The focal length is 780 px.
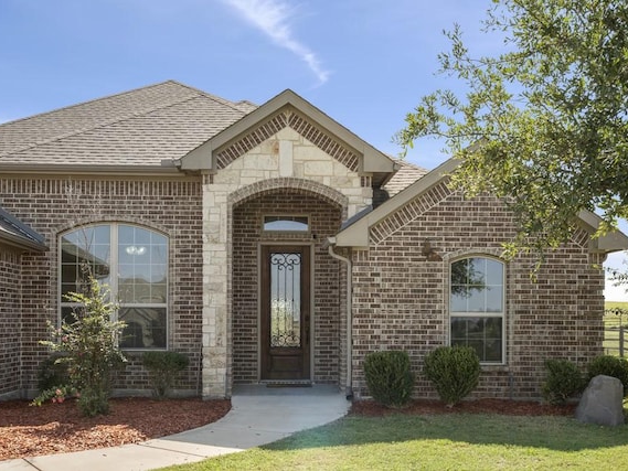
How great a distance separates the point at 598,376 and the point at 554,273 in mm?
2170

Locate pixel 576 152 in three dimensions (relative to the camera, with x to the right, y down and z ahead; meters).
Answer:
(2.38, -0.75, 7.11)

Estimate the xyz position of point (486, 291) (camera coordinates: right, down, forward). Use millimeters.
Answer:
(2900, 948, 13216)

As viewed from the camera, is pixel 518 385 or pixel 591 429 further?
pixel 518 385

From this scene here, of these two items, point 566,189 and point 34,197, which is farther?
point 34,197

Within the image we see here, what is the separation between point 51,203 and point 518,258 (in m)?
8.11

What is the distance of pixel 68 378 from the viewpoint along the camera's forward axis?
12941 mm

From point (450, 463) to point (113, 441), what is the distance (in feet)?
13.3

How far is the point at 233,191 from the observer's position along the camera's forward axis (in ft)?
43.5

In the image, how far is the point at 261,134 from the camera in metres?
13.3

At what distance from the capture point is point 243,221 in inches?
591

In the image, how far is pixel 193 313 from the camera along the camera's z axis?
13.7 metres

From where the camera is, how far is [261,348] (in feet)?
49.5

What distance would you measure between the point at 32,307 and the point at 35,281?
0.45 metres

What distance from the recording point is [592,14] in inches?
287

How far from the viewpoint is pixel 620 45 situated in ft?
23.1

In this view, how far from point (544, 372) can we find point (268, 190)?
5519 millimetres

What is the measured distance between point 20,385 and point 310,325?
5.35 meters

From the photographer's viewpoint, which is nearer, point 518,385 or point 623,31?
point 623,31

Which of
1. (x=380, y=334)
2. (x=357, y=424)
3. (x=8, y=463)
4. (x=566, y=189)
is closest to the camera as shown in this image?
(x=566, y=189)

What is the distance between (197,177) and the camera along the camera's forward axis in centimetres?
1373

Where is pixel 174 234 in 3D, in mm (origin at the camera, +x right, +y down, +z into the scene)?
(-2447, -20, 13723)

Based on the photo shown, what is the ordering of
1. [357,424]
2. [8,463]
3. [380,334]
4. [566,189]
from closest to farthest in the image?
[566,189], [8,463], [357,424], [380,334]
